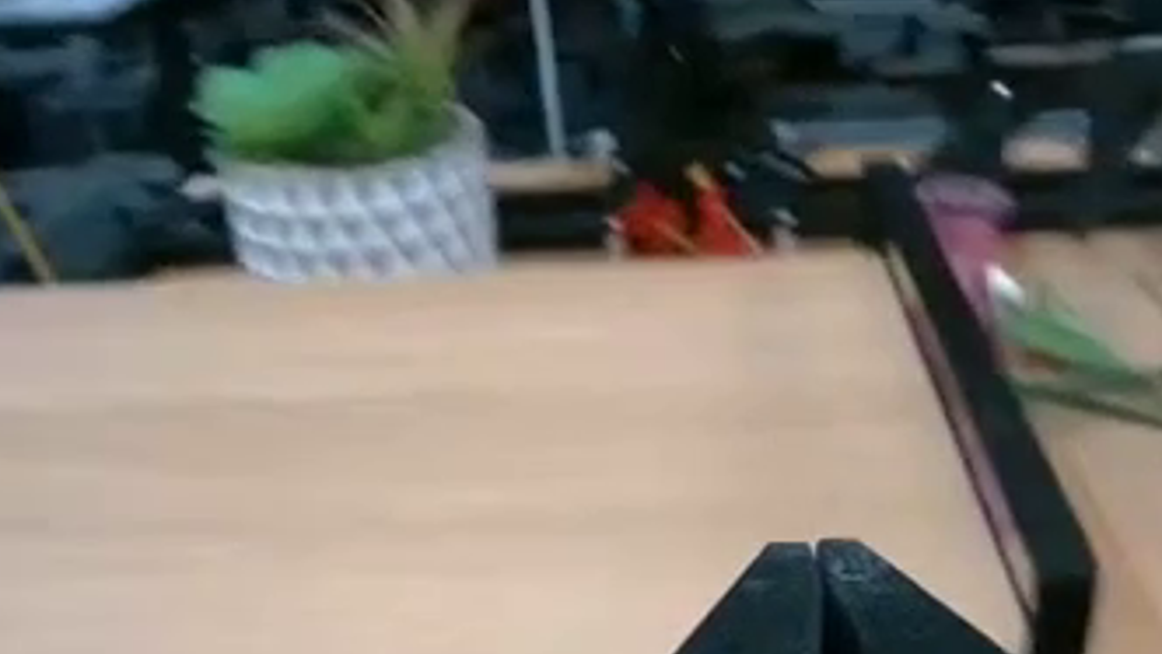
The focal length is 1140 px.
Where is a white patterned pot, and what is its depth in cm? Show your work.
Location: (390, 218)
Edge pixels: (231, 239), (488, 186)
Size in pixels = sqrt((488 - 231)**2 + (239 - 186)**2) = 262 px
Physical size ~ 13.0 cm
Distance from the camera = focal length * physical size / size in pixels = 1140 * 13.0 / 262 = 56.6 cm
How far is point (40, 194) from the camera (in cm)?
291.9
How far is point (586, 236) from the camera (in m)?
0.746
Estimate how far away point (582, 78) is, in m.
1.059
